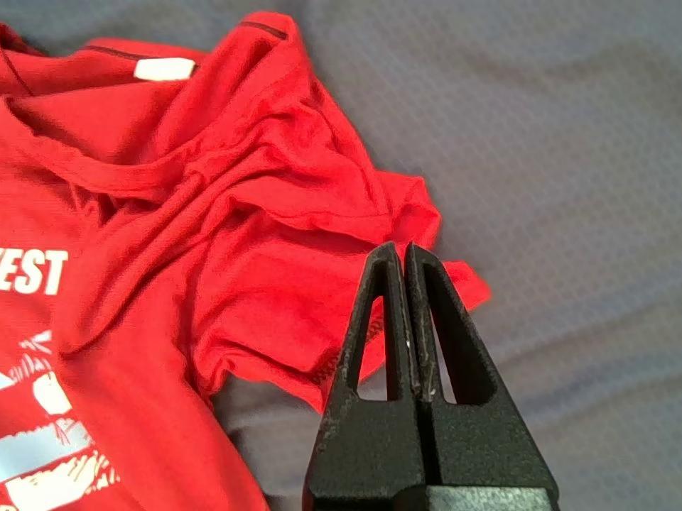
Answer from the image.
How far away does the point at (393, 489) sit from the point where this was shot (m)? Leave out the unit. 0.065
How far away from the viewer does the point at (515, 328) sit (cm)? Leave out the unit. 24.6
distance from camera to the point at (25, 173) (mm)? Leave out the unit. 278
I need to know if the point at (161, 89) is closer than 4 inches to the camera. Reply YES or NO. NO
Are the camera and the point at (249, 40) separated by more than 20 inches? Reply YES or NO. NO
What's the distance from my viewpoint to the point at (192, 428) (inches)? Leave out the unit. 9.7
